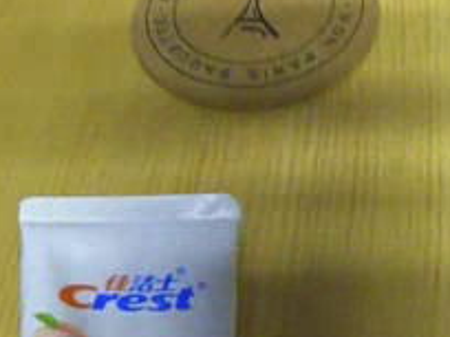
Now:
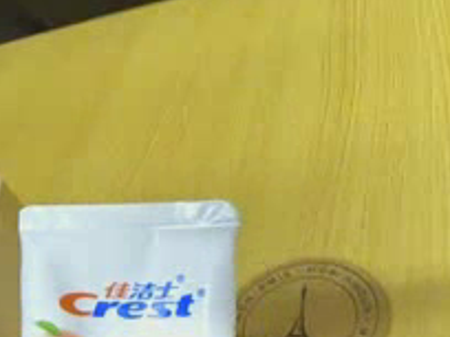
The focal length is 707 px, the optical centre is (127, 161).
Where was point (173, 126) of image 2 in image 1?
out of view
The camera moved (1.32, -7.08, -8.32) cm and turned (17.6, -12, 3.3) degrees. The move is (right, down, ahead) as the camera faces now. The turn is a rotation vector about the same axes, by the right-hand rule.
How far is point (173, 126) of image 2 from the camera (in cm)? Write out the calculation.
In image 1: out of view, so can't triangulate
Depth ≈ 53.8 cm
